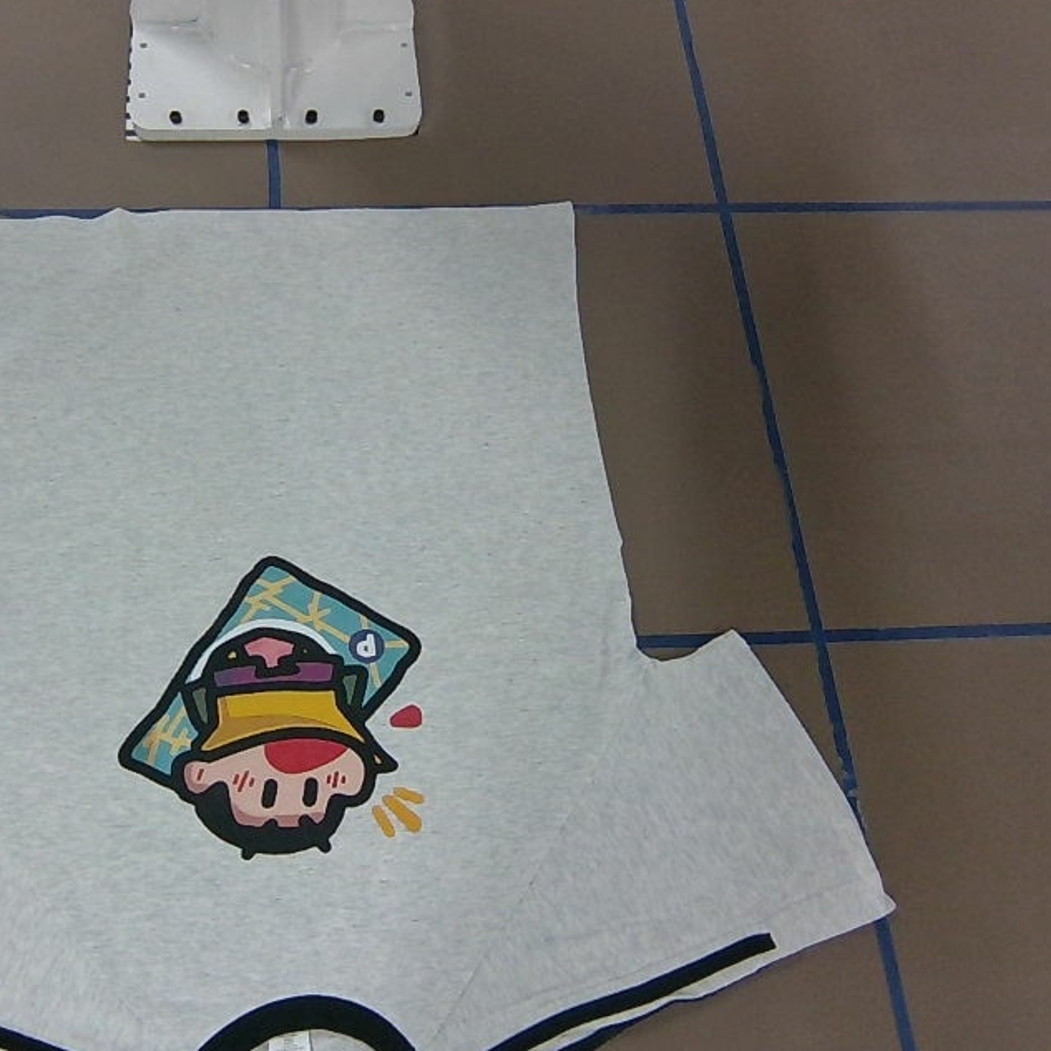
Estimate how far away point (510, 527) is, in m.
0.879
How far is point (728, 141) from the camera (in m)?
1.058
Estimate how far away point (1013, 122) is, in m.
1.082
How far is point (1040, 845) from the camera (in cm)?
80.0
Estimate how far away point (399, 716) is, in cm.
81.5
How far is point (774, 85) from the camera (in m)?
1.085
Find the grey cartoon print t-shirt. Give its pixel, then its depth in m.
(273, 698), 0.814 m
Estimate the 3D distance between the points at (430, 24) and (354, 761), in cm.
70.6
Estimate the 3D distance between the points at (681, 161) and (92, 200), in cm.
53.3
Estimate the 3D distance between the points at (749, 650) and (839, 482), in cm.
17.5
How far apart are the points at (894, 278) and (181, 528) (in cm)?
65.6
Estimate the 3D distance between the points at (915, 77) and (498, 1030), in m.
0.951
